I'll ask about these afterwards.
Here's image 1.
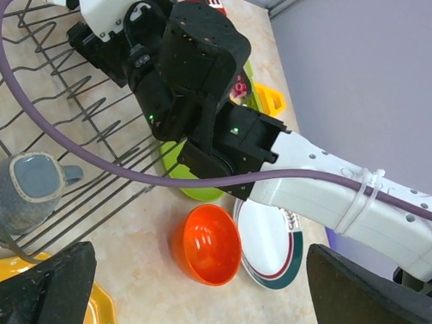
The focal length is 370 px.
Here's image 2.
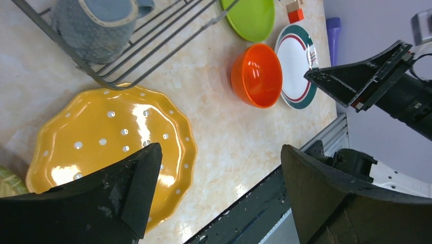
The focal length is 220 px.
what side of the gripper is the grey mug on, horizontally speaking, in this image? left
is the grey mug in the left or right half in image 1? left
